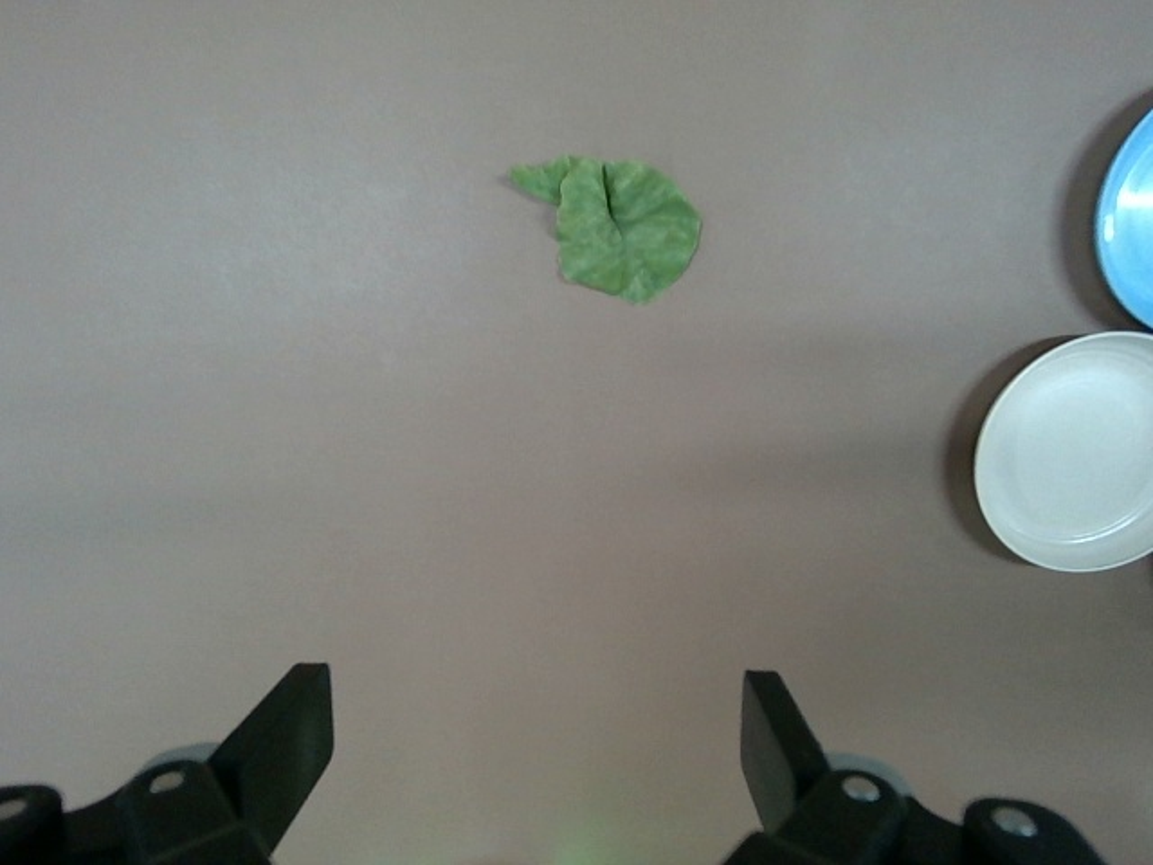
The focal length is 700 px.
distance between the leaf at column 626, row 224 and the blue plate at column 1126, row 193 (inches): 15.0
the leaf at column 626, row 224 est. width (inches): 3.9
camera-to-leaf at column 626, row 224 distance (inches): 21.0
